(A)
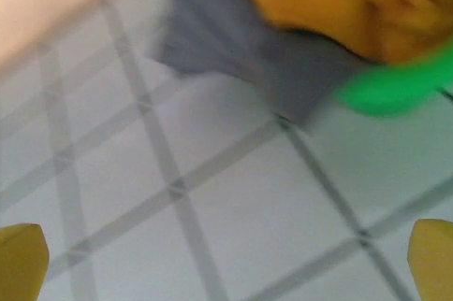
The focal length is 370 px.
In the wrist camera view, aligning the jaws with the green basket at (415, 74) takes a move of 8.3 cm to the right and 1.3 cm up.
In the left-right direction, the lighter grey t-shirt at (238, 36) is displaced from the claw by 0.8 cm to the right.
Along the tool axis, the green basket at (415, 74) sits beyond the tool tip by 8.1 cm.
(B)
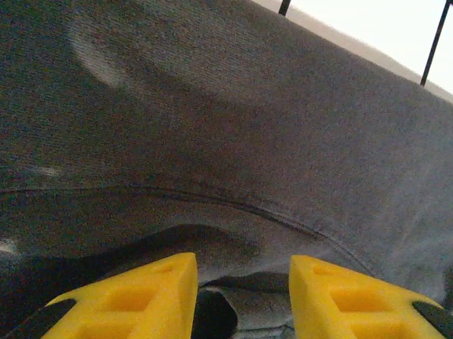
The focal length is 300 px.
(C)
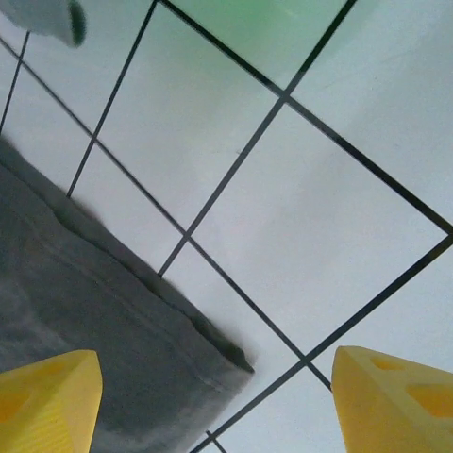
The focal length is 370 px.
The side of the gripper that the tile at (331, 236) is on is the right.
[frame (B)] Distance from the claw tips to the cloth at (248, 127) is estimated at 5.0 cm.
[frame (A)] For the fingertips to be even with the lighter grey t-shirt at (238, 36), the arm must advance 13.5 cm.
